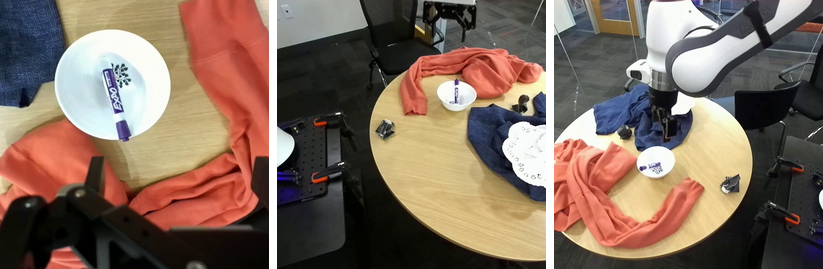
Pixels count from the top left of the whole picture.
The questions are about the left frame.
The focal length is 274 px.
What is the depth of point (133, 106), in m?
0.422
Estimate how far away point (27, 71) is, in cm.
38.9
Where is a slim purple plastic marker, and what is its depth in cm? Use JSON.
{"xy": [116, 102], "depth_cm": 37.6}
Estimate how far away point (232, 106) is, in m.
0.412
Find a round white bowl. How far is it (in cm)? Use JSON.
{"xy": [83, 86], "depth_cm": 40.1}
